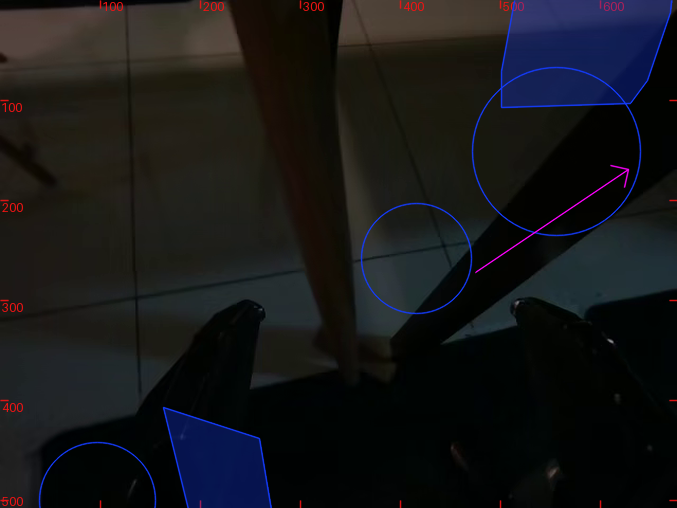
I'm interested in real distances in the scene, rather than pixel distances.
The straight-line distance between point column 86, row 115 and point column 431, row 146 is 74.1 centimetres.
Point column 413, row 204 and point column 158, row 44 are 69.9 centimetres apart.
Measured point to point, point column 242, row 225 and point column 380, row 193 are 28.5 centimetres apart.
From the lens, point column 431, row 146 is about 93.7 centimetres away.
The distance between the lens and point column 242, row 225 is 81.9 centimetres.
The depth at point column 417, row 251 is 83.3 centimetres.
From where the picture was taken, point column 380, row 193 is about 87.6 centimetres away.
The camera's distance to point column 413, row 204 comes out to 87.4 centimetres.
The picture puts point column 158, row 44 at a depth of 97.0 centimetres.
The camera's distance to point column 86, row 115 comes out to 87.7 centimetres.
